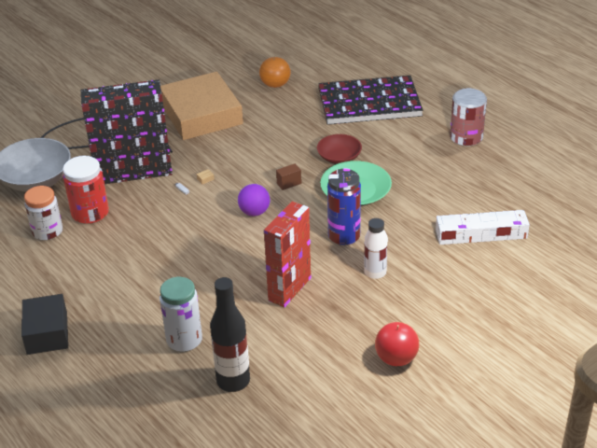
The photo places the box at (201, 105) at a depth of 8.1 feet.
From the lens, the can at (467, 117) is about 7.7 feet away.
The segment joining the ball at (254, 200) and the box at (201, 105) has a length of 1.2 feet.
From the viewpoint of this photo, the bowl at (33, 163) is 7.8 feet away.
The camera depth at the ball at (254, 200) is 7.2 feet.
